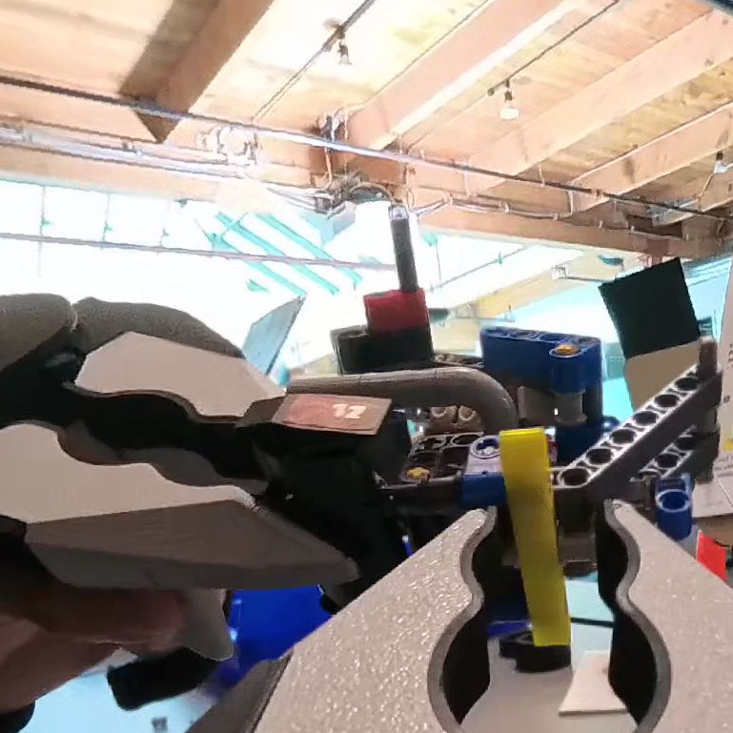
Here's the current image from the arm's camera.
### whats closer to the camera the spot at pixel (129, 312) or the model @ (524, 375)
the model @ (524, 375)

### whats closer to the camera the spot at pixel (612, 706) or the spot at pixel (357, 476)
the spot at pixel (357, 476)

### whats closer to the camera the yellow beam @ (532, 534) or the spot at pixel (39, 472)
the yellow beam @ (532, 534)

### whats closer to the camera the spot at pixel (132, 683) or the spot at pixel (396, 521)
the spot at pixel (396, 521)

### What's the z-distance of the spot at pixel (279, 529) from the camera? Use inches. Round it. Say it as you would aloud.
six inches

